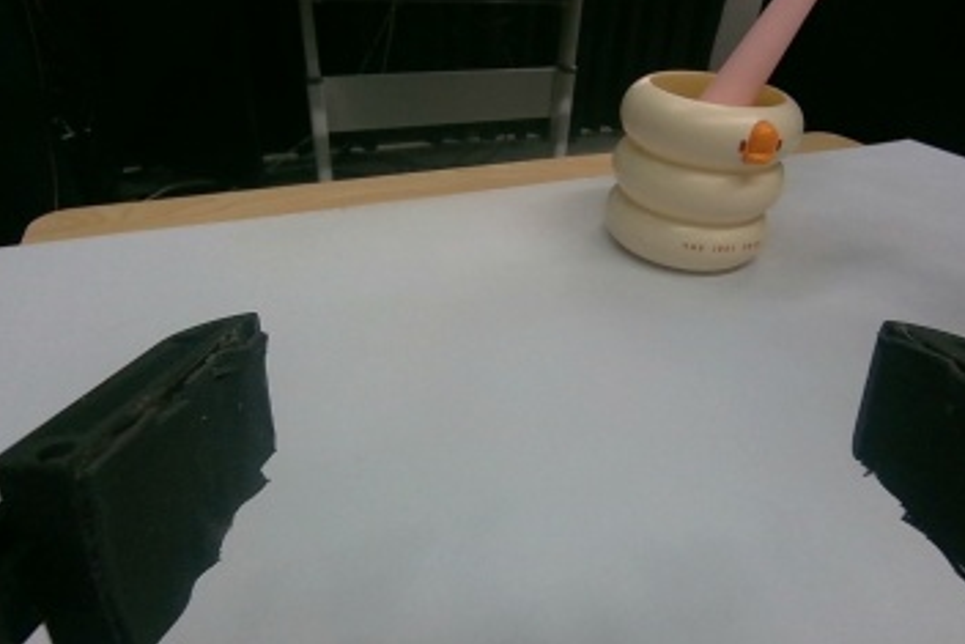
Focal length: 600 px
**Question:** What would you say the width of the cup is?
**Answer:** Around 94 millimetres across.

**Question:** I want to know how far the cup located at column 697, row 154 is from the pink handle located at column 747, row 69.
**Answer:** The distance is about 66 millimetres.

